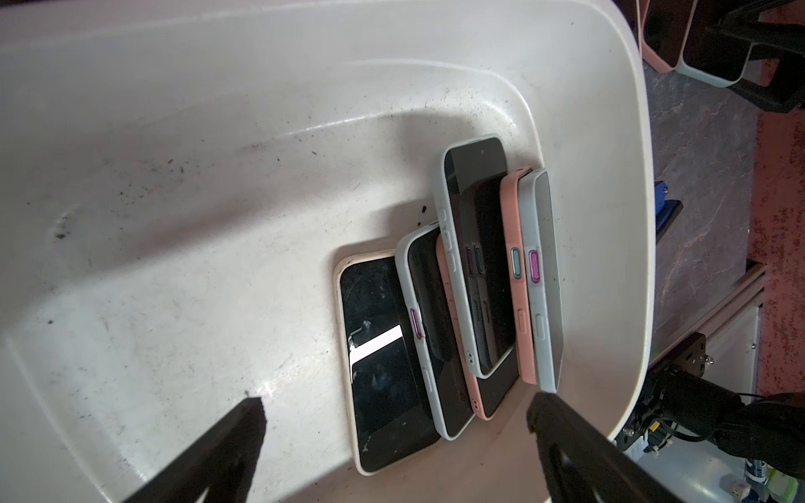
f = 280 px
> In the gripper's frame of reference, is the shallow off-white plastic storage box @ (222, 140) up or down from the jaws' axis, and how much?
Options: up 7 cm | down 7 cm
up 7 cm
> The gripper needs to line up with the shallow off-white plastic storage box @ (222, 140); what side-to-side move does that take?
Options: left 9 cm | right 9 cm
left 9 cm
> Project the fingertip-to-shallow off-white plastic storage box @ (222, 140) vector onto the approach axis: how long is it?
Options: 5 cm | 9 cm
9 cm
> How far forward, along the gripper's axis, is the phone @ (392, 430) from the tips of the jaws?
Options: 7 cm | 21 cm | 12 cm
7 cm
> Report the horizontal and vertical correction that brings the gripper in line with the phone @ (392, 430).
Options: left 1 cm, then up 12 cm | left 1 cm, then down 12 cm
left 1 cm, then down 12 cm
